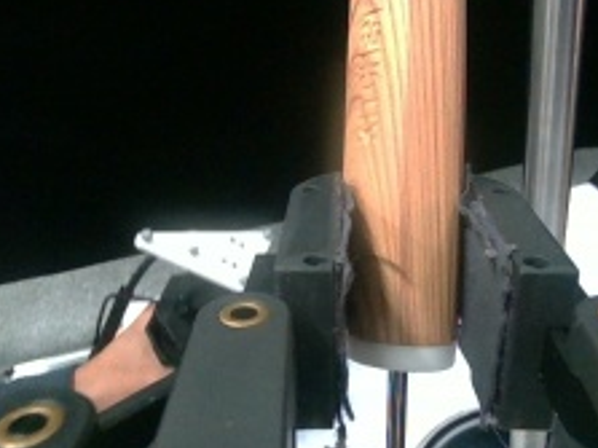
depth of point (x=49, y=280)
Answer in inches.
Maybe 67.4 inches.
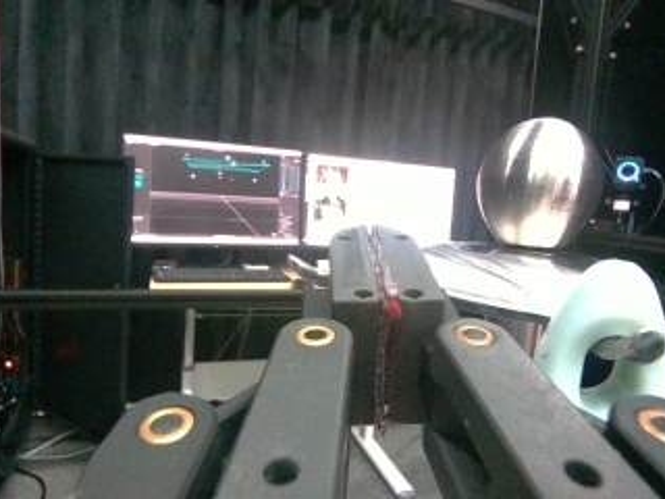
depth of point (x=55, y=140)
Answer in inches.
Maybe 64.9 inches.
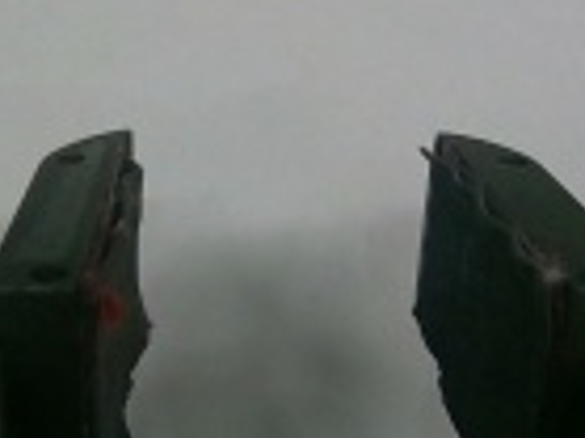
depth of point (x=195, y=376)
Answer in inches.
Maybe 4.7 inches.
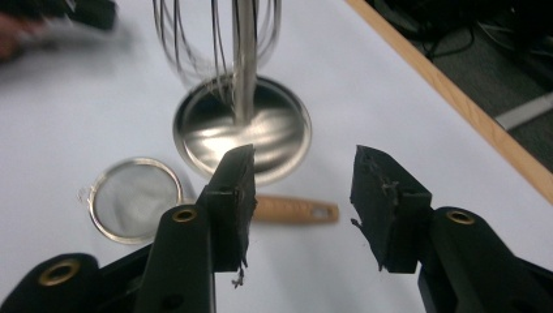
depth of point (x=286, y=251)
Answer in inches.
Maybe 9.8 inches.
